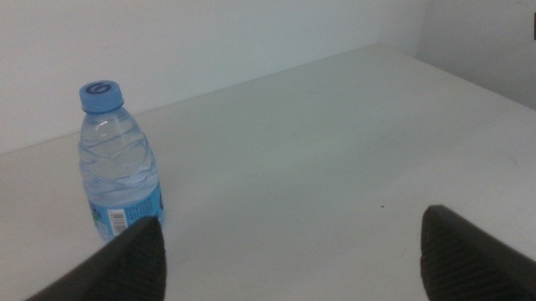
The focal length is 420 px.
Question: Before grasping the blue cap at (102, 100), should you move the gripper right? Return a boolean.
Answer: false

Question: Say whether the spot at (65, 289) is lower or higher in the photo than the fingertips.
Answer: In the photo, the spot at (65, 289) appears lower than the fingertips.

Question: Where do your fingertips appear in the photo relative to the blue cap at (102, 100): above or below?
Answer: In the photo, the fingertips are below the blue cap at (102, 100).

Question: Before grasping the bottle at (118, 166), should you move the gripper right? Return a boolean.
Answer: false

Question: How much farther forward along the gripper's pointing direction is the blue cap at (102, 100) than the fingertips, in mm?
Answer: 238 mm ahead.

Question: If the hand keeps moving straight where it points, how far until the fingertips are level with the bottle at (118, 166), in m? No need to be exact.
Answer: 0.23 m more.

